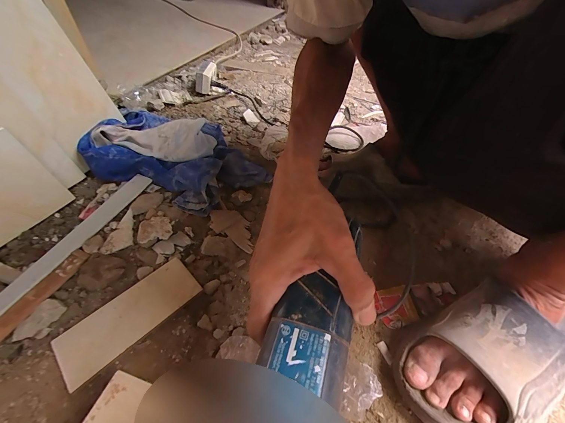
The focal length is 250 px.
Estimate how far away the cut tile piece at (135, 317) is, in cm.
33.7
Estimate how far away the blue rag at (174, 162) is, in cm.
53.3
